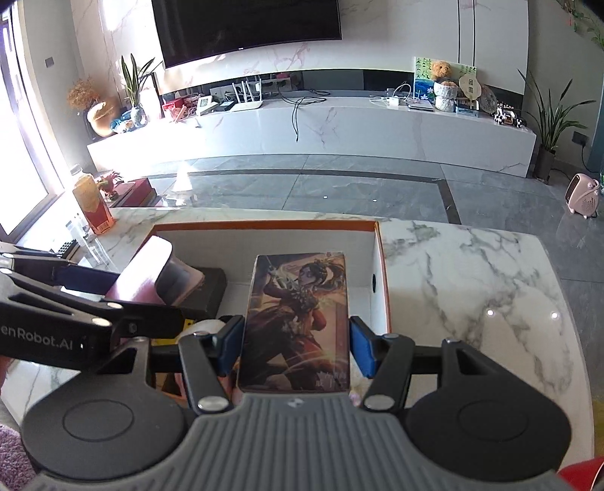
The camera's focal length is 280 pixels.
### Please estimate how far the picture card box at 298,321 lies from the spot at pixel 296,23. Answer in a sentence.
The real-world distance between the picture card box at 298,321 and the spot at pixel 296,23 is approximately 1.7 m.

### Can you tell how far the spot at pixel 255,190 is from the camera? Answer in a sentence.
Relative to the camera, the spot at pixel 255,190 sits at a depth of 1.4 m.

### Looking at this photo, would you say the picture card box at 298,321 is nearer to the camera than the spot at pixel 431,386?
Yes

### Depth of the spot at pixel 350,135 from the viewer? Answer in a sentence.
Seen from the camera, the spot at pixel 350,135 lies at a depth of 1.5 m.

